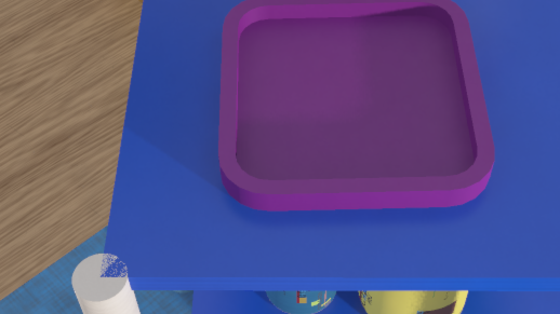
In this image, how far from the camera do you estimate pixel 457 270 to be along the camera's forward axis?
1.149ft

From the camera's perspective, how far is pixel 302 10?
43.2 centimetres

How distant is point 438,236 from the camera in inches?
14.17

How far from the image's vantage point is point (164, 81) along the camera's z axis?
416 mm

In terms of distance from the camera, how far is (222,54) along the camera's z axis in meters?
0.409

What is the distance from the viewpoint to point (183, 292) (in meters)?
0.976

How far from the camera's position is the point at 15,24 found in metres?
2.371
